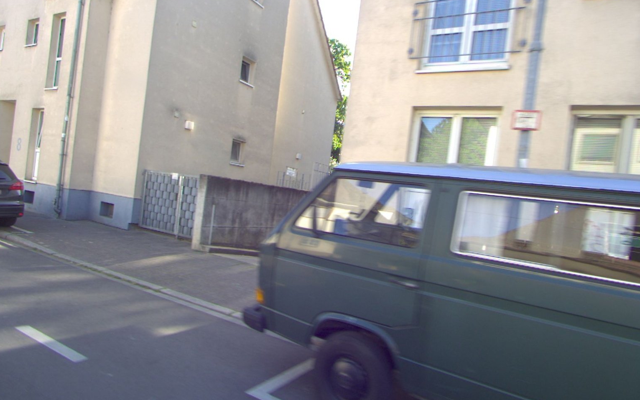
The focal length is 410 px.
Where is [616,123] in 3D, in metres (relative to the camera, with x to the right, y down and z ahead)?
(3.91, -0.98, 5.59)

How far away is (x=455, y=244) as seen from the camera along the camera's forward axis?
8.60 feet

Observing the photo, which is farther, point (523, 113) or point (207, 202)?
point (207, 202)

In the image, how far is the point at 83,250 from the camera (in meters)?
7.89

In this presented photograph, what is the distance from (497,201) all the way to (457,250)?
1.36ft

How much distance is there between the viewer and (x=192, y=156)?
12411 mm

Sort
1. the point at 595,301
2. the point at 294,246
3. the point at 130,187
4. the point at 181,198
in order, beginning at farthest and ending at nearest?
the point at 130,187
the point at 181,198
the point at 294,246
the point at 595,301

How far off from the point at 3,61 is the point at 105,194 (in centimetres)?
656

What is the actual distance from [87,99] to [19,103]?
3.29 m

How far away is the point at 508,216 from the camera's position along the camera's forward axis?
266 cm

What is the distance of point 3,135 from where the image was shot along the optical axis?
13.8 m

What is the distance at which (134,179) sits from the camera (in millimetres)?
10809

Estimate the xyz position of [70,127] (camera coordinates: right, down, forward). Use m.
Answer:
(-6.98, -1.96, 11.33)

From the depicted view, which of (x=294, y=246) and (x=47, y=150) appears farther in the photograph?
(x=47, y=150)

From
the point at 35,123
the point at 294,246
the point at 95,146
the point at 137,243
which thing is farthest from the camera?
the point at 35,123

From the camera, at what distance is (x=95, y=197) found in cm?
1167

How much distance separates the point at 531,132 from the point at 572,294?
8.23ft

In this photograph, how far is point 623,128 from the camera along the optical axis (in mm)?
5458

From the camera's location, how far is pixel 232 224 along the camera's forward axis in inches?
383

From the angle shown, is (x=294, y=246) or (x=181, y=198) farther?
(x=181, y=198)

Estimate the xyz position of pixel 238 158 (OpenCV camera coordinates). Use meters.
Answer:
(-2.88, -1.41, 14.52)

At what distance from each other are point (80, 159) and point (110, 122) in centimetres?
133

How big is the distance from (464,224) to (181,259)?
21.1 feet
